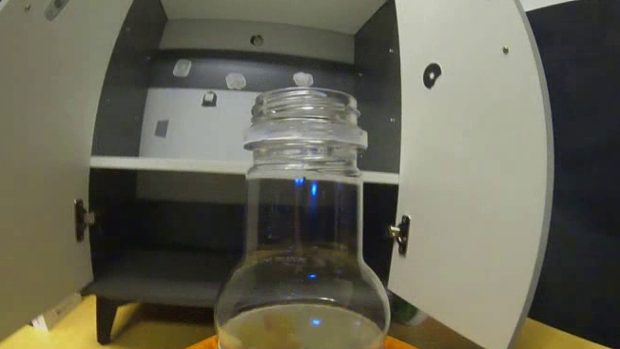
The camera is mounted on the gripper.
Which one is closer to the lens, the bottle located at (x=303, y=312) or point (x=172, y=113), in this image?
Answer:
Looks like the bottle located at (x=303, y=312).
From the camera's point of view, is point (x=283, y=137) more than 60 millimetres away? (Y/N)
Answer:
Y
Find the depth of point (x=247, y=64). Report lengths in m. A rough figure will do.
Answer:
Approximately 0.67 metres.
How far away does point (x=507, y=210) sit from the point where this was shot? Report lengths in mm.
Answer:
About 236 millimetres.
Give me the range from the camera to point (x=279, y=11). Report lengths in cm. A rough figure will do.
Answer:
Depth: 63 centimetres.
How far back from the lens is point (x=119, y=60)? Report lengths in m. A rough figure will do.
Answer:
About 0.41 metres from the camera.
